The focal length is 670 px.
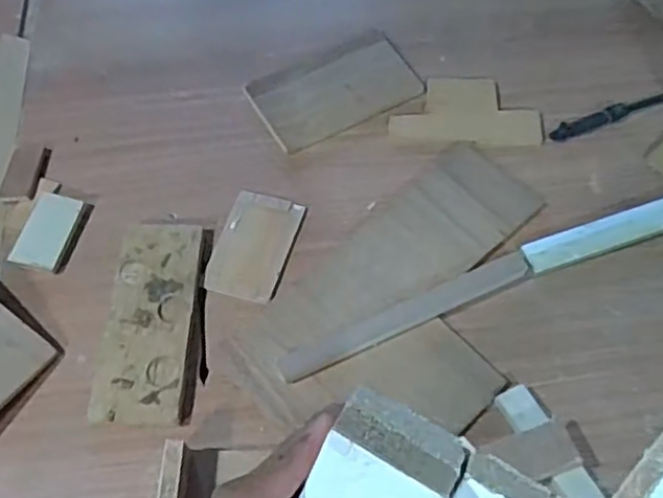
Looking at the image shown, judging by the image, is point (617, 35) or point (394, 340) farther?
point (617, 35)

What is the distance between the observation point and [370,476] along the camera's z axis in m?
0.221

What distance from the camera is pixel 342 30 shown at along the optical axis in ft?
3.141

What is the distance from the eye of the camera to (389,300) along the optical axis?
0.764 meters

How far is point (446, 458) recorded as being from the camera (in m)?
0.229

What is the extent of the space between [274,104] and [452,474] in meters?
0.740

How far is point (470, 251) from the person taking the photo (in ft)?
2.587

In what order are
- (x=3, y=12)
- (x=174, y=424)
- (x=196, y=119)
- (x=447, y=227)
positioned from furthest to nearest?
(x=3, y=12) → (x=196, y=119) → (x=447, y=227) → (x=174, y=424)

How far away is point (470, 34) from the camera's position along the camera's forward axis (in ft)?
3.198

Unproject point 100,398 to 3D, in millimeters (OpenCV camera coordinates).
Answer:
(-239, 154, 697)

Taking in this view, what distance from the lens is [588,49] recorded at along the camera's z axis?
96.2cm

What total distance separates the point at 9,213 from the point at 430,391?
0.548m

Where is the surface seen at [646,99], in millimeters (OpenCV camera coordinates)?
(419, -198, 894)

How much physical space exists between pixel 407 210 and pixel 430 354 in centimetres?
18.3

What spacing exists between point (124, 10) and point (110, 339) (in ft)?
1.792

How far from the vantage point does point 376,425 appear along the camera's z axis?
9.10 inches

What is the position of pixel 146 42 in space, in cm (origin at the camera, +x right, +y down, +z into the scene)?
(-27.0, -30.2, 98.3)

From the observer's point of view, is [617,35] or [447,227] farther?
[617,35]

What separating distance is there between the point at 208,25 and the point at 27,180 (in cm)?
34.2

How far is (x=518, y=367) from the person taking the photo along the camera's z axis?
73.7cm

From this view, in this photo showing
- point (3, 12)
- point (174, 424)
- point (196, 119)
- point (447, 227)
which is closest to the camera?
point (174, 424)

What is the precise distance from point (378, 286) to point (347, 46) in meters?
0.372
